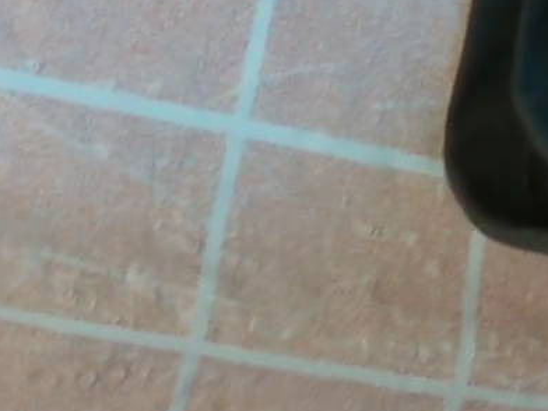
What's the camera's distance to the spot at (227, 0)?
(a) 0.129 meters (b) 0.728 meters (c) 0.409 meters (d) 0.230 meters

(d)

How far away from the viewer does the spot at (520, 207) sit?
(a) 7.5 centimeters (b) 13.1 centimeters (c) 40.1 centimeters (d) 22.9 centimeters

(d)

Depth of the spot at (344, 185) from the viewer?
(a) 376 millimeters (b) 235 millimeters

(b)

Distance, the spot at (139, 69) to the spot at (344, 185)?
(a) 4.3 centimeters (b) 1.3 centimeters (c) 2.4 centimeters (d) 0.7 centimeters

(a)

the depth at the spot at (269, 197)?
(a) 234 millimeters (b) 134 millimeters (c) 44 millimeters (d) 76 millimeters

(a)

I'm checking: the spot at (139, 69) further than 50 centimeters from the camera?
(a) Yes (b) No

(b)

